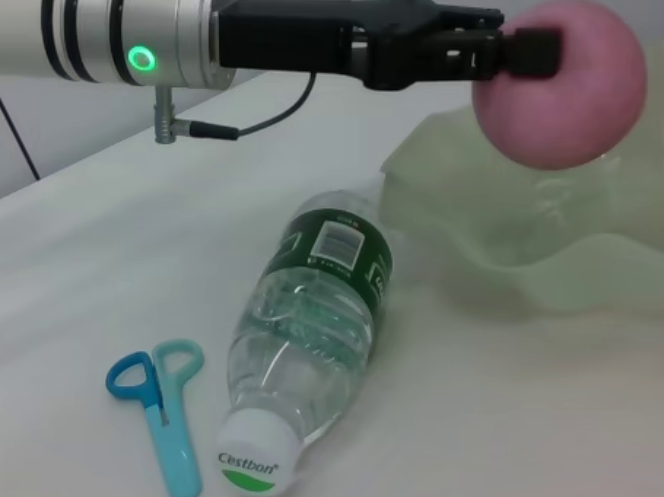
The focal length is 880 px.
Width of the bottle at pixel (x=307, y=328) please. The bottle at pixel (x=307, y=328): about 5.8 cm.
